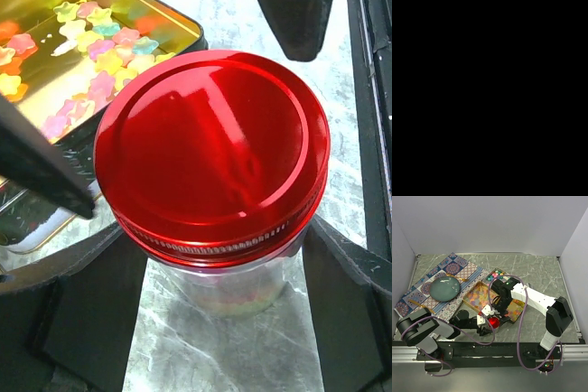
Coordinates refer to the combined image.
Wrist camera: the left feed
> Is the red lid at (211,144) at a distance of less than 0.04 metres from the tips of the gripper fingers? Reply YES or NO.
NO
